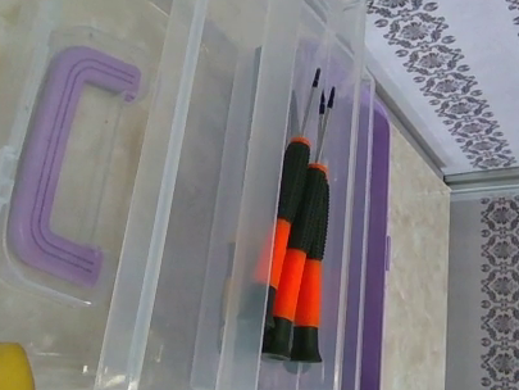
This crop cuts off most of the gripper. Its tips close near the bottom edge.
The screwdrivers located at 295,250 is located 14.0 cm from the end effector's fingertips.
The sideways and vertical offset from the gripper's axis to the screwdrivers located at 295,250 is 0.5 cm to the right and 5.5 cm down.
